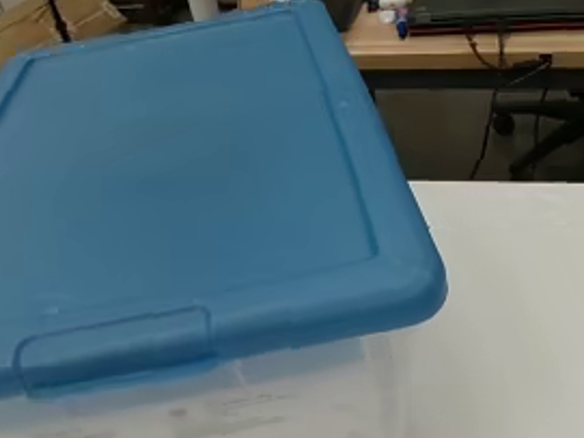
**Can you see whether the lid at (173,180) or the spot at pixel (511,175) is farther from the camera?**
It's the spot at pixel (511,175).

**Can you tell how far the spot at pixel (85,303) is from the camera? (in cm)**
Approximately 30.2 centimetres.

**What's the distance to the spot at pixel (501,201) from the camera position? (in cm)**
I'd say 63.9 centimetres.

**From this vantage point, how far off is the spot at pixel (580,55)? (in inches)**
Depth: 40.2 inches.

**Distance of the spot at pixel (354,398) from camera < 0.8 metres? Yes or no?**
yes

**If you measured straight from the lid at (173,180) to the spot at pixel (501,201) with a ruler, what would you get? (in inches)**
approx 14.8 inches

